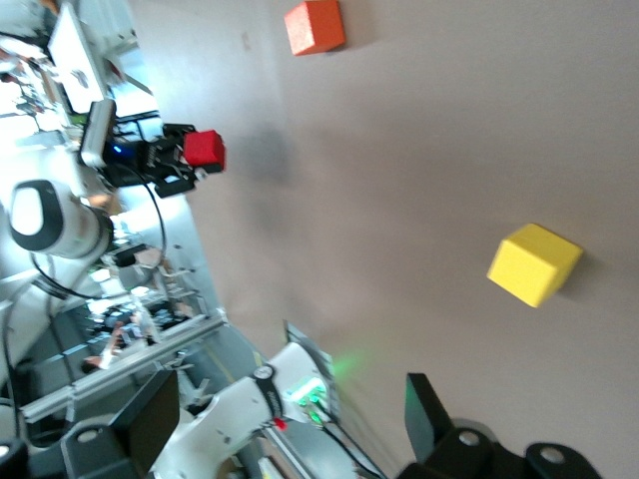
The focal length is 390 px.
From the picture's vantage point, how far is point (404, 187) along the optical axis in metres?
0.48

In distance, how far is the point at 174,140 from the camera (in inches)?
22.54

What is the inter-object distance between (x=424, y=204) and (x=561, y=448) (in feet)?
1.26

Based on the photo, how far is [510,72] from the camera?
13.13 inches

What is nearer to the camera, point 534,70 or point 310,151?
point 534,70

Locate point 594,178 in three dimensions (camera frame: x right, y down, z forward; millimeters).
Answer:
(220, -51, 309)

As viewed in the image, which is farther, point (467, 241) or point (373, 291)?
point (373, 291)

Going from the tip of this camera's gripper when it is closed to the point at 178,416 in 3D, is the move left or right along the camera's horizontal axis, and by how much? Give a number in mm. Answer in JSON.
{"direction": "left", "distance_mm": 46}

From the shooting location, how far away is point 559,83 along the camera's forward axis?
30.7cm

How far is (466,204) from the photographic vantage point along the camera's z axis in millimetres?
417

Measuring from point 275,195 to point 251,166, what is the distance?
9.7 cm

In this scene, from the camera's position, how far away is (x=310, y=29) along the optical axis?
1.480 ft

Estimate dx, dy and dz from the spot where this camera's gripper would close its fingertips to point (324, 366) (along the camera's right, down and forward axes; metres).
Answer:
(0.017, 0.222, 0.700)

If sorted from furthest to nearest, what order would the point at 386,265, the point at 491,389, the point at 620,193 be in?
the point at 386,265
the point at 491,389
the point at 620,193

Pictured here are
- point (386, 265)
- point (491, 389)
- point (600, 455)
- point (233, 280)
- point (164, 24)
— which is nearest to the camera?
point (600, 455)

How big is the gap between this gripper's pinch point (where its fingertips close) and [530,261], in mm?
247

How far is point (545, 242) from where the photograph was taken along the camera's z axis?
13.23 inches

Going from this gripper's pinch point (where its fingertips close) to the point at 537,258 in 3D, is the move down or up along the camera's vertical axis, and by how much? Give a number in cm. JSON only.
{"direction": "up", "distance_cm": 4.5}

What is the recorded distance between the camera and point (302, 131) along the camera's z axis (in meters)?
0.62

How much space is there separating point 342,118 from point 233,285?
2.638ft

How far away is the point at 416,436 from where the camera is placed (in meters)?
0.13

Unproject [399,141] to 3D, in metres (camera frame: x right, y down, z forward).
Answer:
(0.093, -0.119, 0.461)

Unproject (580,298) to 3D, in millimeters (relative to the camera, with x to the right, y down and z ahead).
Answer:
(238, 53, 352)

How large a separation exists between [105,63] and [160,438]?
265.8 centimetres

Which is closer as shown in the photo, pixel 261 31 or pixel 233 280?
pixel 261 31

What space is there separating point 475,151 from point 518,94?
0.07 m

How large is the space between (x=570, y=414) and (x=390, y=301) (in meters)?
0.26
